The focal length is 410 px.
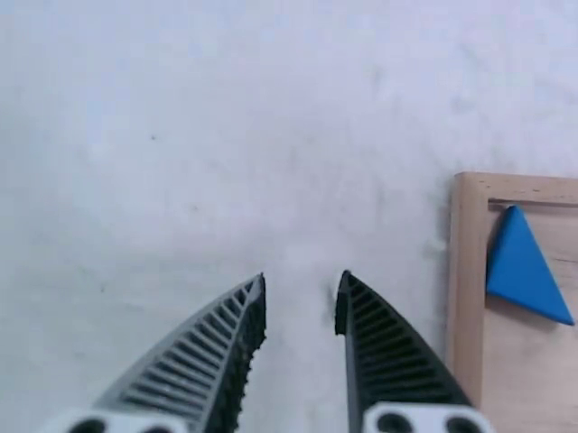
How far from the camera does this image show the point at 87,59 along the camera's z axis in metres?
0.162

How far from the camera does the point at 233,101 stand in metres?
0.160

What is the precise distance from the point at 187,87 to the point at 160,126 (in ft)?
0.062

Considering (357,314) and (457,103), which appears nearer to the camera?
(357,314)

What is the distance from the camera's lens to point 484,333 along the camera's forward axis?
0.152 metres

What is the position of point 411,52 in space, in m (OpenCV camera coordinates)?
(0.048, -0.065, 0.162)

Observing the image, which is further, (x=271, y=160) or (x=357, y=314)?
(x=271, y=160)

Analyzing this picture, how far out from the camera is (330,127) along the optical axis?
159mm

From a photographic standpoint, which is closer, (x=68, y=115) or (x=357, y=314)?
(x=357, y=314)

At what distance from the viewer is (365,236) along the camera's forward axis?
6.13 inches

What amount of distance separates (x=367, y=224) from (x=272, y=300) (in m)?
0.046

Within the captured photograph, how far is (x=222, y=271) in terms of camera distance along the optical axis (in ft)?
0.508

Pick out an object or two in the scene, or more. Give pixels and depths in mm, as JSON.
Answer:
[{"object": "bare table", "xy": [181, 135], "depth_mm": 159}]

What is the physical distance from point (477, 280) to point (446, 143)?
0.173ft

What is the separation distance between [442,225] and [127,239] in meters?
0.120

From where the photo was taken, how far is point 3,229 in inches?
6.16

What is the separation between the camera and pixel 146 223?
157 millimetres

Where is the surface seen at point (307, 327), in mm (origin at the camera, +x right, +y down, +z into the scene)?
(7, 41, 153)
